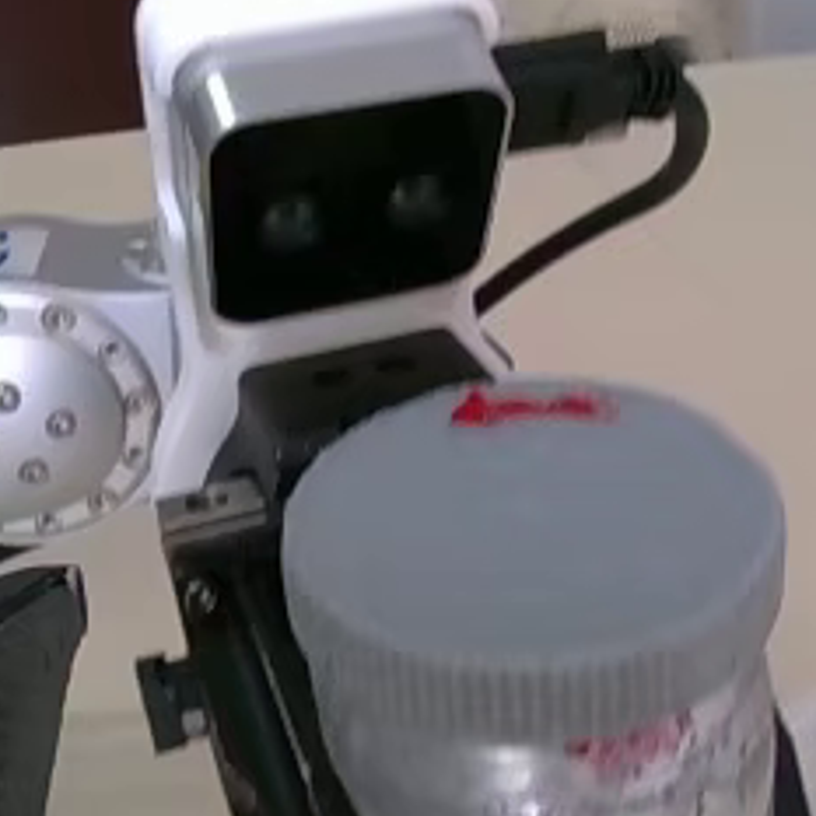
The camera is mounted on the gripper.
<question>Can you estimate how wide the grey lid actually is?</question>
<answer>Around 4.8 cm, I'd say.</answer>
